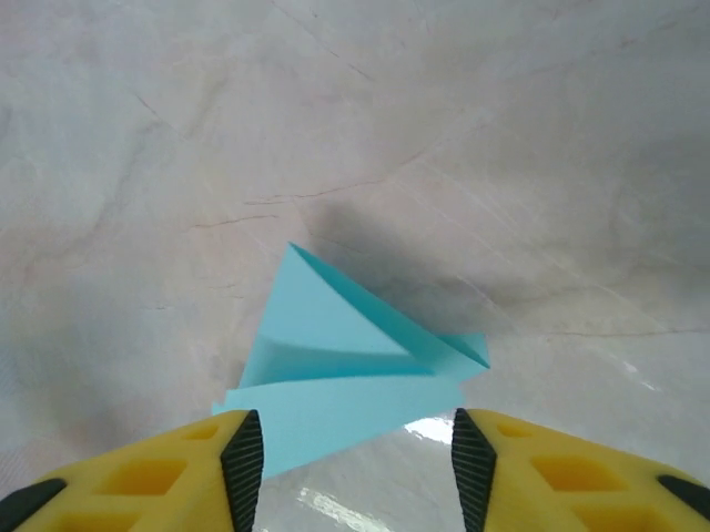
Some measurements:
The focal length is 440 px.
the plane located at (344, 360) range from camera = 15.2 cm.
the spot at (567, 111) range from camera = 11.7 cm.
the spot at (521, 476) range from camera = 6.3 cm.
the spot at (659, 376) range from camera = 11.5 cm.
the spot at (501, 353) range from camera = 14.0 cm.
